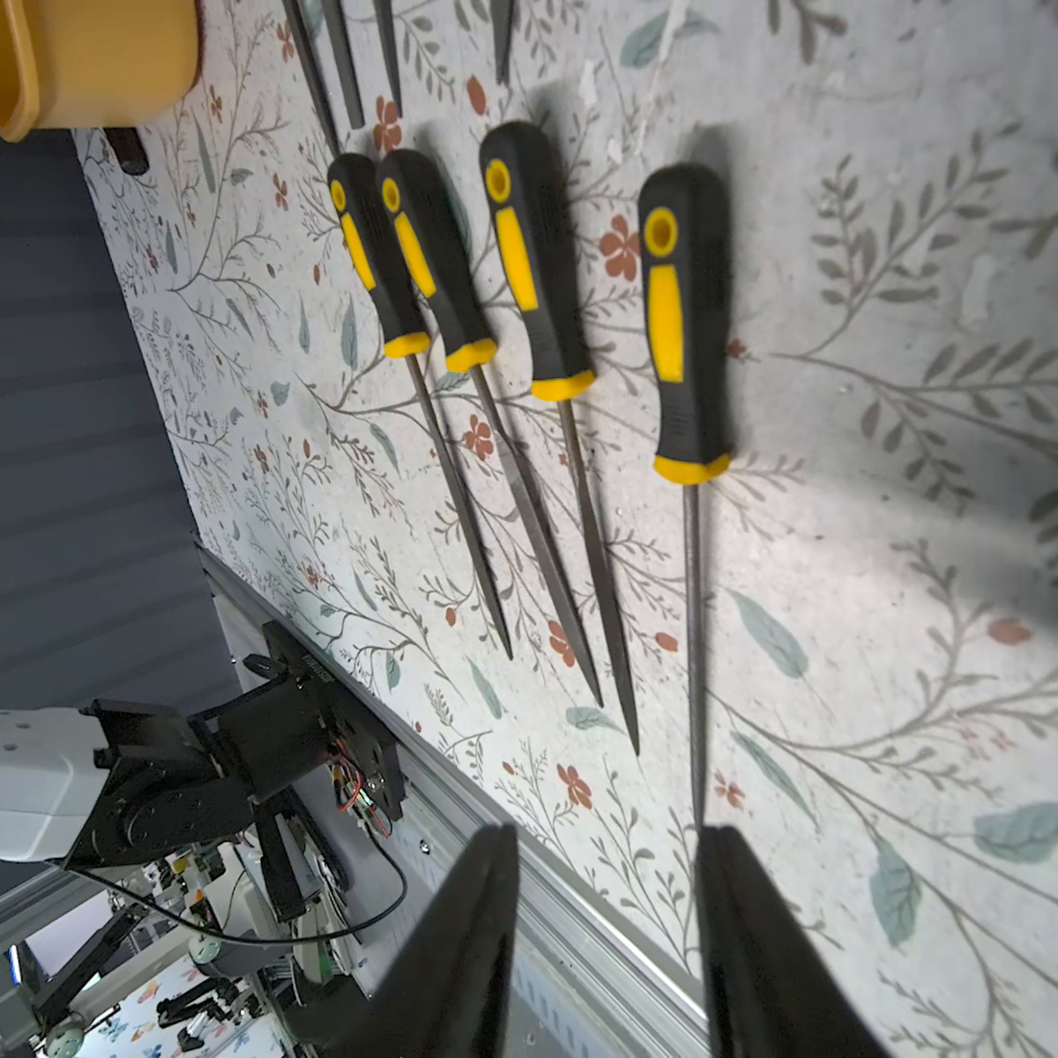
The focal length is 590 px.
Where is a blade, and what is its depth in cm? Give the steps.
Position in the image: (452, 475)
Opposite edges: (414, 357), (511, 658)
Size in pixels = sqrt((511 - 414)**2 + (658 - 357)**2) = 316 px
Actual size ~ 11.3 cm
Depth = focal length * actual size / size in pixels = 590 * 11.3 / 316 = 21.1 cm
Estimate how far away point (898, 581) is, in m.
0.123
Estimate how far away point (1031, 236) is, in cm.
9.2
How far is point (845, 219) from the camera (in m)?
0.109
